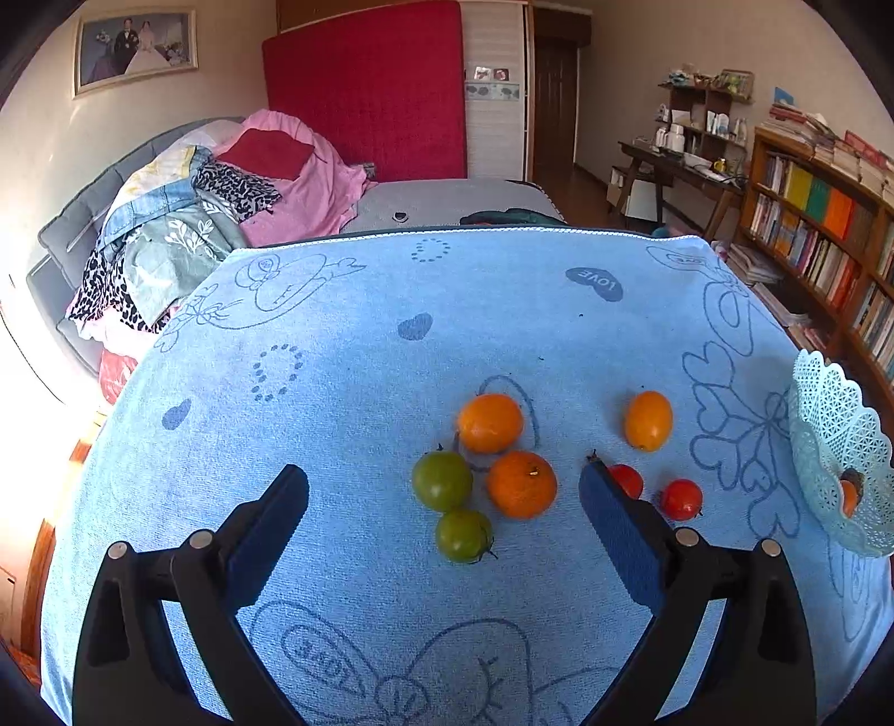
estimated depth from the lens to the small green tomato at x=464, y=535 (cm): 15.6
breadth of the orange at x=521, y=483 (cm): 3.7
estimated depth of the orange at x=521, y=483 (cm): 16.9
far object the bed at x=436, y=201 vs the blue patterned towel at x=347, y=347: bed
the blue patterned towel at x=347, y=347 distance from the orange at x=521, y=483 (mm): 189
